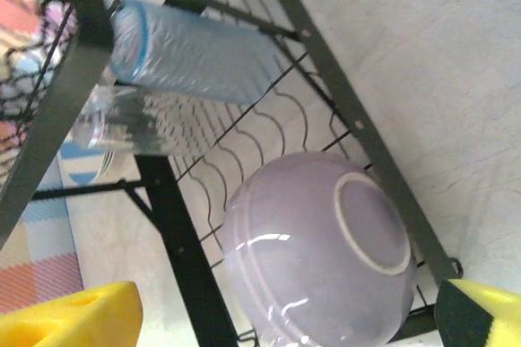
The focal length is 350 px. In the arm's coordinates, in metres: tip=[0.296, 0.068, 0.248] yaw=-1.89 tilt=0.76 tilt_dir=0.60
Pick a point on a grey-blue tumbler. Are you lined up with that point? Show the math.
Grey-blue tumbler: pixel (196, 63)
Where the gripper would land if lowered straight down: (467, 202)
Gap right in the picture ~ -0.193 m
Gap up in the picture ~ 0.121 m
Picture right, in the arm's axes = (cos(yaw), sin(yaw)) = (cos(-1.89), sin(-1.89)) = (-0.314, -0.949)
Picture up, in the arm's axes = (-sin(yaw), cos(yaw)) = (0.949, -0.314)
Move = gap right * picture right + gap up * picture up = -0.193 * (-0.314, -0.949) + 0.121 * (0.949, -0.314) = (0.175, 0.145) m
Target = tip + move = (0.296, 0.068) + (0.175, 0.145) = (0.471, 0.213) m
Length of the move = sqrt(0.175**2 + 0.145**2) = 0.227 m
Lined up (within 0.02 m)? 0.227 >= 0.02, so no
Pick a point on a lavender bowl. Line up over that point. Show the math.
Lavender bowl: pixel (315, 255)
Where the gripper would land if lowered straight down: (467, 202)
Gap right in the picture ~ -0.049 m
Gap up in the picture ~ -0.017 m
Picture right, in the arm's axes = (cos(yaw), sin(yaw)) = (cos(-1.89), sin(-1.89)) = (-0.314, -0.949)
Picture up, in the arm's axes = (-sin(yaw), cos(yaw)) = (0.949, -0.314)
Move = gap right * picture right + gap up * picture up = -0.049 * (-0.314, -0.949) + (-0.017) * (0.949, -0.314) = (-0.001, 0.052) m
Target = tip + move = (0.296, 0.068) + (-0.001, 0.052) = (0.295, 0.120) m
Length of the move = sqrt((-0.001)**2 + 0.052**2) = 0.052 m
Lined up before moving (within 0.02 m)? 0.052 >= 0.02, so no
